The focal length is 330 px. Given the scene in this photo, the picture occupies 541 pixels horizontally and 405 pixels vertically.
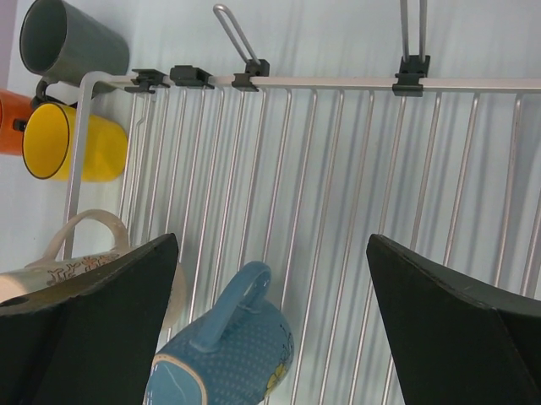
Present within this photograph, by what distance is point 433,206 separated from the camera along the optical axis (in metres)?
0.273

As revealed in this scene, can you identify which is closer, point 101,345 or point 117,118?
point 101,345

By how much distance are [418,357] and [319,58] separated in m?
0.288

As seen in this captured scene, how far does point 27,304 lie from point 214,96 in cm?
33.0

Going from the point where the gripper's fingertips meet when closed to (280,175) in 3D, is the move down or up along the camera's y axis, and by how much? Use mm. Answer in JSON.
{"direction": "up", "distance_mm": 46}

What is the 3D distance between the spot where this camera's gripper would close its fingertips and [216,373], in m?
0.107

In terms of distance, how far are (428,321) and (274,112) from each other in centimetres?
28.0

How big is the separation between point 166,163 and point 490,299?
37.7 centimetres

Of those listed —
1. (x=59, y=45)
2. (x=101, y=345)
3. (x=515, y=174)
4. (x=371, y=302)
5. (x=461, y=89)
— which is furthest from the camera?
(x=59, y=45)

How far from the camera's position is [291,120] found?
1.082 feet

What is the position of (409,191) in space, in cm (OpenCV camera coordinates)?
(11.5, -1.2, 28.1)

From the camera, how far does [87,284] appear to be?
8.8cm

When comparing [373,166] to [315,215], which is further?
[315,215]

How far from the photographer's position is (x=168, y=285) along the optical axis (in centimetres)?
13.9

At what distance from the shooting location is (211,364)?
203mm

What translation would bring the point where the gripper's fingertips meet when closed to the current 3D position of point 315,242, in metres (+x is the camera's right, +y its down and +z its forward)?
(0.041, 0.019, 0.167)

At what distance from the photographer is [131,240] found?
422 mm

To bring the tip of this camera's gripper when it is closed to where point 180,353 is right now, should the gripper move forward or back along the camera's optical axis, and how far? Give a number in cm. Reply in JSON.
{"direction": "forward", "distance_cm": 5.5}

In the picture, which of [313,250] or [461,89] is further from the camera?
[313,250]

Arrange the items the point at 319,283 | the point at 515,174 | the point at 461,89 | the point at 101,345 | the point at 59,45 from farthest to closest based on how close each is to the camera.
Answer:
1. the point at 59,45
2. the point at 319,283
3. the point at 515,174
4. the point at 461,89
5. the point at 101,345

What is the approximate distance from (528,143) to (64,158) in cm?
42.7

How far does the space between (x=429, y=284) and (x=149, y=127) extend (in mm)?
396

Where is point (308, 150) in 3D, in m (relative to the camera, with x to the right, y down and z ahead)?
(0.034, -0.052, 0.321)

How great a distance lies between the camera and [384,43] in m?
0.292

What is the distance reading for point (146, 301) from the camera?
0.115m

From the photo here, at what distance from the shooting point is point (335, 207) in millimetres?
309

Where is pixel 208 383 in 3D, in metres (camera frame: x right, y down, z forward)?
(-0.039, 0.106, 0.194)
